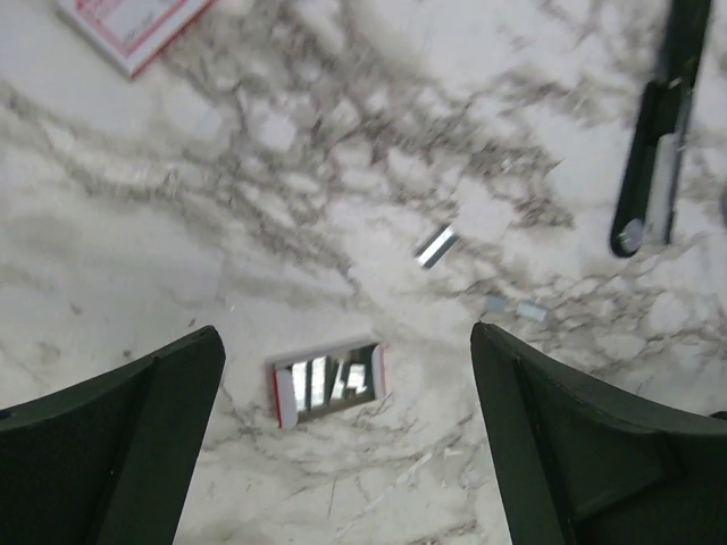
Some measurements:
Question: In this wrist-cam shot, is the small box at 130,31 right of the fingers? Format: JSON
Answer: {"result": false}

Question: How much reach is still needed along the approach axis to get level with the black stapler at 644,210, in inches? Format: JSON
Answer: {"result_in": 8.0}

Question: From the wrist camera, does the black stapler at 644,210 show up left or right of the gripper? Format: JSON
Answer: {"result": "right"}

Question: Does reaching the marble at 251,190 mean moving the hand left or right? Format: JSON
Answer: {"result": "left"}

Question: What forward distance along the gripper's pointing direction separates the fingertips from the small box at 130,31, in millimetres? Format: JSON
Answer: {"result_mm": 139}

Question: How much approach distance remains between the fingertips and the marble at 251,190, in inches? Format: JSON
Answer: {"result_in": 4.7}

